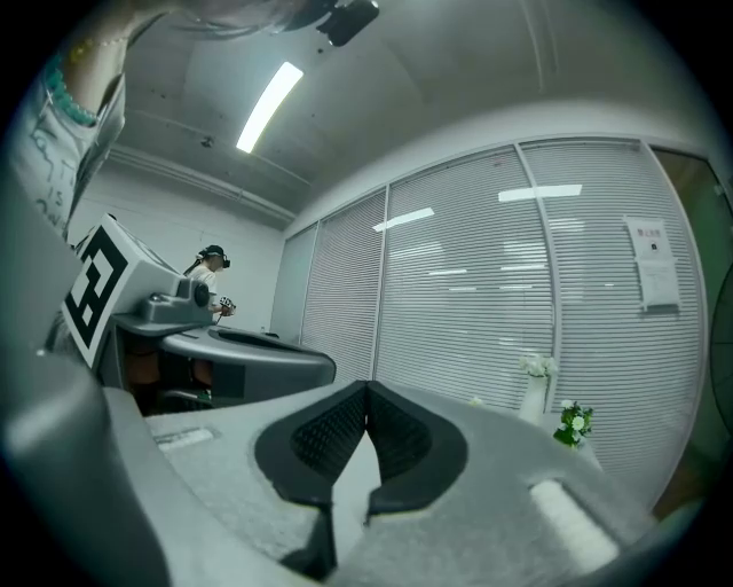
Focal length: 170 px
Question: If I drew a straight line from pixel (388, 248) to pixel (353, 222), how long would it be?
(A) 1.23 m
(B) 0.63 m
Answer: B

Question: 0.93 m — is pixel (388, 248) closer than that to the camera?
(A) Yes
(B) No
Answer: B

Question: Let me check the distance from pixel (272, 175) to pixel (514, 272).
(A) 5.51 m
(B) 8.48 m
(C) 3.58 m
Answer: C

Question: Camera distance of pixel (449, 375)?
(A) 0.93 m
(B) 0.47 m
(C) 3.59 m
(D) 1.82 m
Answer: A

